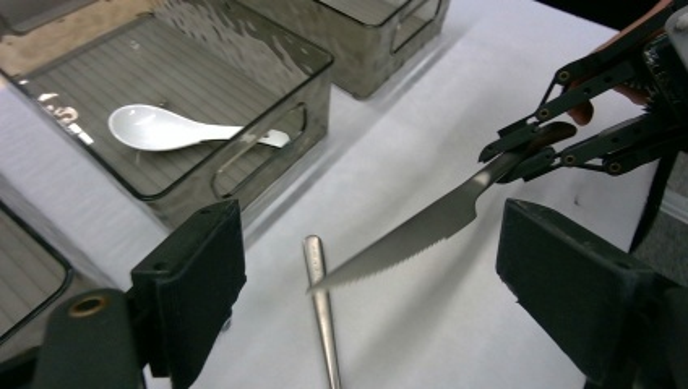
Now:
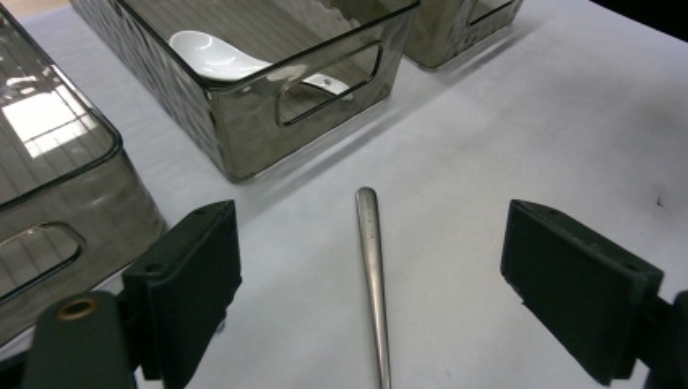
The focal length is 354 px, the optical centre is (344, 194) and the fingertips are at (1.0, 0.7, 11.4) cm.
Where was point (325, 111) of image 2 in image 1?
[265, 169]
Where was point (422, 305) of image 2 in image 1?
[369, 339]
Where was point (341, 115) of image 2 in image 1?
[283, 165]
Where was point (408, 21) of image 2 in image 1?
[326, 79]
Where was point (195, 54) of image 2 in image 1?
[135, 129]
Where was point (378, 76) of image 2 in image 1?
[308, 129]
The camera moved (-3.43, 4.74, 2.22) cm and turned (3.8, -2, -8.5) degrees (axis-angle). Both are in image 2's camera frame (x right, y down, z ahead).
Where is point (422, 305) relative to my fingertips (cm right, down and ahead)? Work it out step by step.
In image 1: (369, 339)
Lens distortion: small
Corrected for the turn = (369, 339) rotated by (-3.8, 2, 8.5) degrees = (358, 371)
Shift in y = 371 − 305 = 66 px
Pixels from centre = 371 − 194 = 177 px
Depth = (focal length × move down − pixels from centre × move ahead) / shift = (354 × 4.74 − 177 × 2.22) / 66 = (1677.96 − 392.94) / 66 = 1285.02 / 66 = 19.5 cm
Right of the camera = (x − centre x) × depth / focal length = (422 − 344) × 19.5 / 354 = 4.3 cm
Down from the camera = (y − centre y) × depth / focal length = (305 − 194) × 19.5 / 354 = 6.1 cm
Offset = (right, down, depth) − fingertips = (4.3, 6.1, 19.5) − (1.0, 0.7, 11.4) = (3.3, 5.4, 8.1) cm
Would closing now pinch that exact spot? no
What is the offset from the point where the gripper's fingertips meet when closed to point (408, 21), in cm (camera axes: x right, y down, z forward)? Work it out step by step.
In image 1: (326, 79)
Lens distortion: small
Corrected for the turn = (326, 79) rotated by (-3.8, 2, 8.5) degrees = (354, 104)
Shift in y = 104 − 21 = 83 px
Pixels from centre = 104 − 194 = -90 px
Depth = (focal length × move down − pixels from centre × move ahead) / shift = (354 × 4.74 − (-90) × 2.22) / 83 = (1677.96 − (-199.8)) / 83 = 1877.76 / 83 = 22.6 cm
Right of the camera = (x − centre x) × depth / focal length = (408 − 344) × 22.6 / 354 = 4.1 cm
Down from the camera = (y − centre y) × depth / focal length = (21 − 194) × 22.6 / 354 = -11.0 cm
Offset = (right, down, depth) − fingertips = (4.1, -11.0, 22.6) − (1.0, 0.7, 11.4) = (3.1, -11.7, 11.2) cm
Would closing now pinch that exact spot? no
